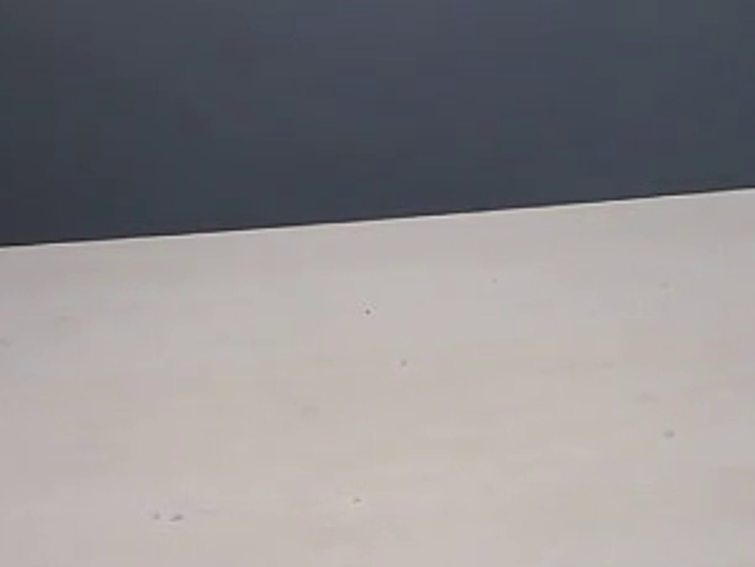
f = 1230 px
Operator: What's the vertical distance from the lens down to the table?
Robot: Approx. 27cm
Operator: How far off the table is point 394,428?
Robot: Approx. 0cm
